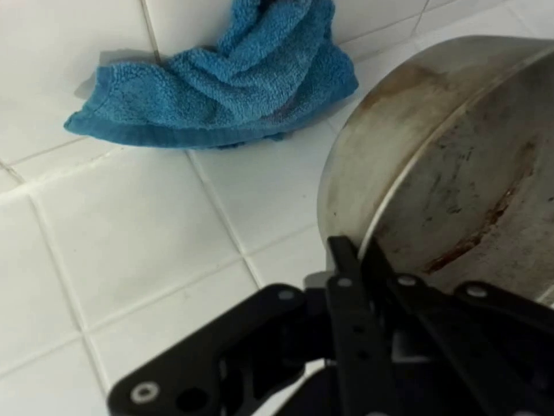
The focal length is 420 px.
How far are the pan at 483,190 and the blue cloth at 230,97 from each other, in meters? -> 0.149 meters
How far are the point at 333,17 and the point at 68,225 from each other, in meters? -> 0.231 meters
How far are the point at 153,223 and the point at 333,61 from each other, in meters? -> 0.165 meters
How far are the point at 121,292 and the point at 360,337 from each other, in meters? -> 0.219 meters
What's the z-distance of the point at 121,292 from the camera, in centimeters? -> 27.5 centimeters
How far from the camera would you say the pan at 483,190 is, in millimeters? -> 210 millimeters
